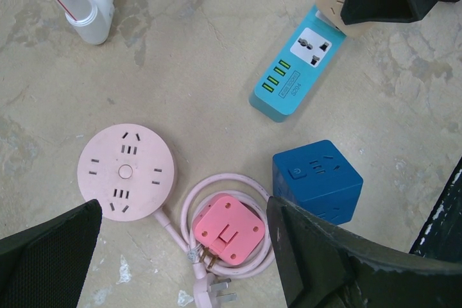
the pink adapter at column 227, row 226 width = 6.7 cm
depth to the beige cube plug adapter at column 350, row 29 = 26.2 cm
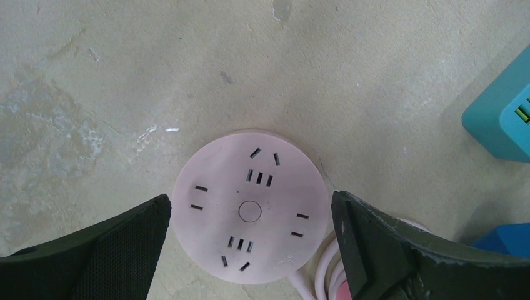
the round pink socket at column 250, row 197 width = 9.9 cm
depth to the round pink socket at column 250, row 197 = 16.7 cm
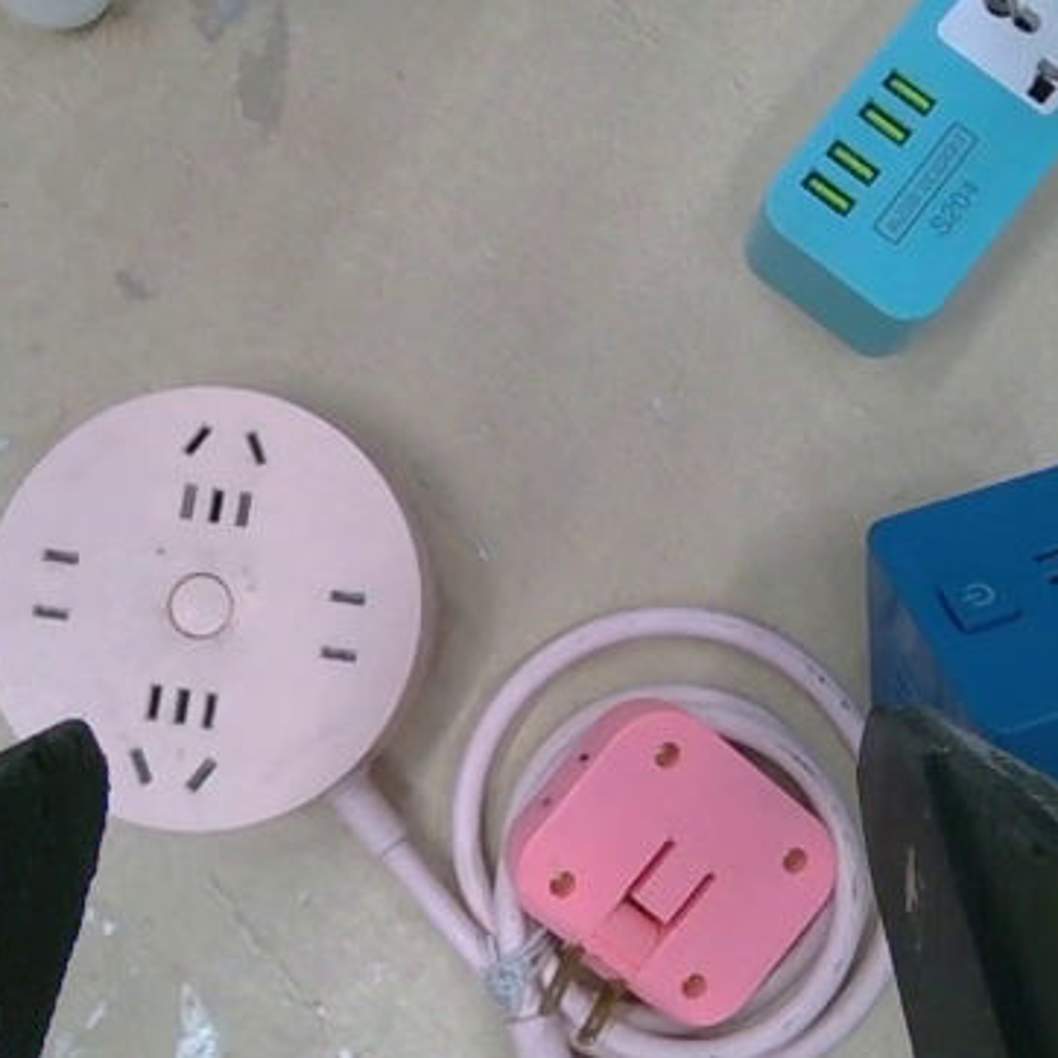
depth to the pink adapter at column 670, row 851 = 27.6 cm
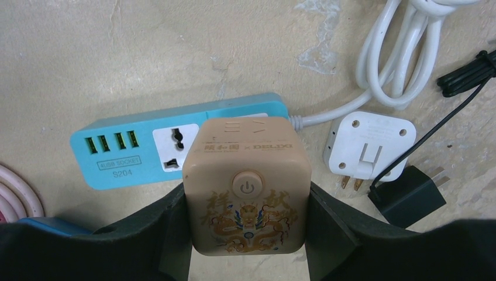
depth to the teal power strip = 18.3 cm
